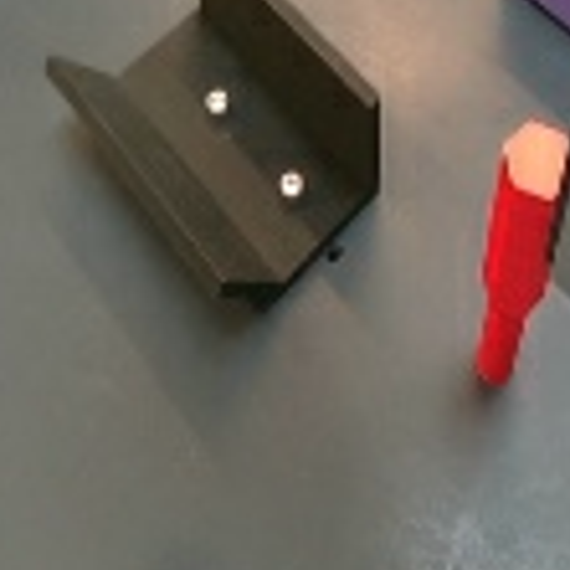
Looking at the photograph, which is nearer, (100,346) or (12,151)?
(100,346)

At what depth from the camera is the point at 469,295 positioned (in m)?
0.329

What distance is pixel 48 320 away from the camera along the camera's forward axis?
13.47 inches

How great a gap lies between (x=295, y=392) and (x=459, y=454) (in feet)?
0.218

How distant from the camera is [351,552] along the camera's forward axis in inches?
11.54

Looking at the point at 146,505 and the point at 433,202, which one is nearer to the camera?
the point at 146,505

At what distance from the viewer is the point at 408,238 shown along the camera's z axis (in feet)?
1.126

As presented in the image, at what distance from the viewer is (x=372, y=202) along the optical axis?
13.85 inches

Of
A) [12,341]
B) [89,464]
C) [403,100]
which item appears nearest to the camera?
[89,464]

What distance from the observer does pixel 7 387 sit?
33.2cm

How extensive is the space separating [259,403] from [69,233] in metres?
0.106

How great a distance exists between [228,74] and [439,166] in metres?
0.105

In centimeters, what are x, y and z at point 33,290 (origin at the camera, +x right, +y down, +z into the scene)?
(-10.5, 0.1, 34.9)

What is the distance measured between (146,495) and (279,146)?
128 millimetres

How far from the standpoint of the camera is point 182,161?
360mm

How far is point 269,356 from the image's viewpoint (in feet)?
1.072

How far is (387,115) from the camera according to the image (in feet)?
1.215

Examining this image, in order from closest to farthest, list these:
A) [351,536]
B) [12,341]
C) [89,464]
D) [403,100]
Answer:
[351,536] < [89,464] < [12,341] < [403,100]

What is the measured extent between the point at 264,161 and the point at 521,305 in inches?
5.36

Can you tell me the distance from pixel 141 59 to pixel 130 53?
0.044ft

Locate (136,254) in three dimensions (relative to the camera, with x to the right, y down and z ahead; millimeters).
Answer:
(-63, -10, 352)

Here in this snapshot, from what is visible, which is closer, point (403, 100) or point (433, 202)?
point (433, 202)

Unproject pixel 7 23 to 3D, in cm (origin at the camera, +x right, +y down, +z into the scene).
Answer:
(-13.9, -10.0, 41.3)
